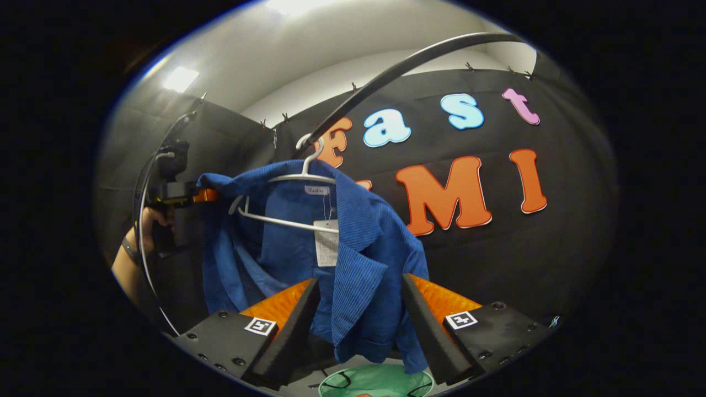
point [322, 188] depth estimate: 0.31 m
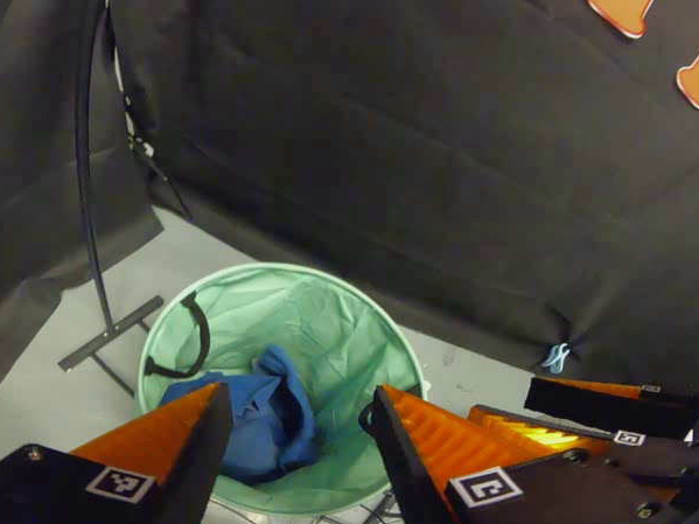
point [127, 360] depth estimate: 0.75 m
